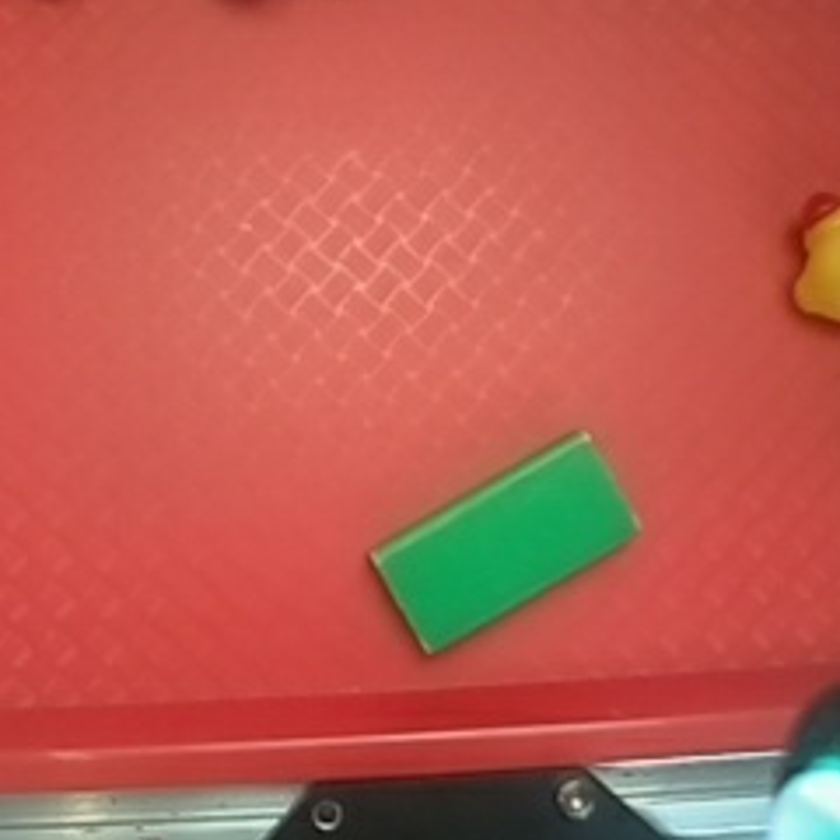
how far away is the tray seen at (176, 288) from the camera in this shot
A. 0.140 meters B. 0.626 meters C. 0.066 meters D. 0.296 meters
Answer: D
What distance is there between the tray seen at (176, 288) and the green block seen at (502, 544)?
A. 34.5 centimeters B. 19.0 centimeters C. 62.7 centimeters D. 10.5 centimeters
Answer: D
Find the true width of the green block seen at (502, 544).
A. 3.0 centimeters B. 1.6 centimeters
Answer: A
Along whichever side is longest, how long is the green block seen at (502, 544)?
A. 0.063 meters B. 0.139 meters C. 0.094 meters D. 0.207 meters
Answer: A
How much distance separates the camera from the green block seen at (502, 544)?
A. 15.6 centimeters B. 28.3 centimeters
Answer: B
